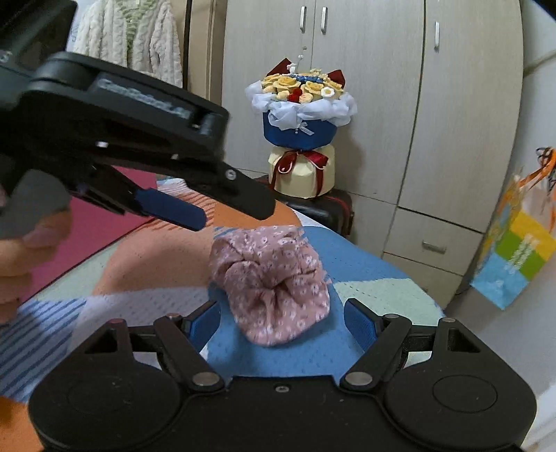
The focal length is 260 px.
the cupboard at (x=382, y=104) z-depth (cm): 67
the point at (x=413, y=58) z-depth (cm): 55
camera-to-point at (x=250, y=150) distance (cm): 95
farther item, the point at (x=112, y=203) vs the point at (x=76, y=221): point at (x=76, y=221)
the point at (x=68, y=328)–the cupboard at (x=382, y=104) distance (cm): 88
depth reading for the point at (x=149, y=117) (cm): 7
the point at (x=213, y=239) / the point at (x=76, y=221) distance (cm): 17
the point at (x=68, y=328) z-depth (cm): 16
